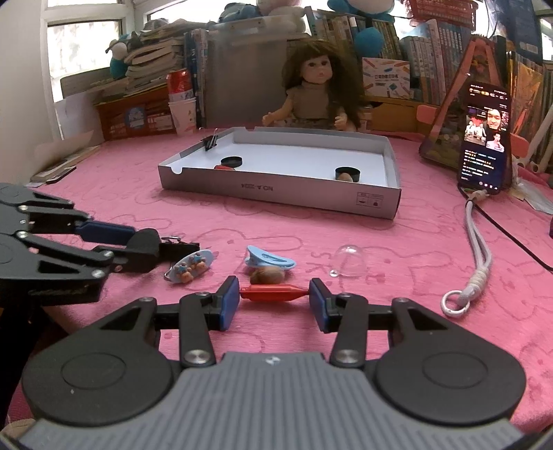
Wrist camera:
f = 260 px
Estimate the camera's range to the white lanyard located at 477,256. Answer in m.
0.183 m.
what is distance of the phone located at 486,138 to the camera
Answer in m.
0.272 m.
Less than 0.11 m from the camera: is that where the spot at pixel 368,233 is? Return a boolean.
False
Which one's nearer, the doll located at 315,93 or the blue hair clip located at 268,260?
The blue hair clip.
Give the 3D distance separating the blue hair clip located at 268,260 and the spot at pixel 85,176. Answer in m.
0.497 m.
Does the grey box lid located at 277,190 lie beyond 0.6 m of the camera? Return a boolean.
False
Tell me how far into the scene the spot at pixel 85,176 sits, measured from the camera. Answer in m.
0.447 m.
